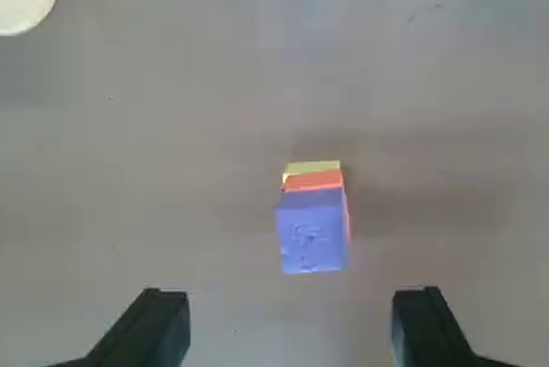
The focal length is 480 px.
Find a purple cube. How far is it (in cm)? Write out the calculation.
Position in the image: (310, 216)
Edge pixels: (278, 234), (345, 228)
Span in the image = sqrt((345 - 278)**2 + (234 - 228)**2) = 67 px
Actual span ~ 5.7 cm
Depth = focal length * actual span / span in the image = 480 * 5.7 / 67 = 40.8 cm
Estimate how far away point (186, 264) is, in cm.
61.6
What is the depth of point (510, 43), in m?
0.54
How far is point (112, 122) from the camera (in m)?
0.58
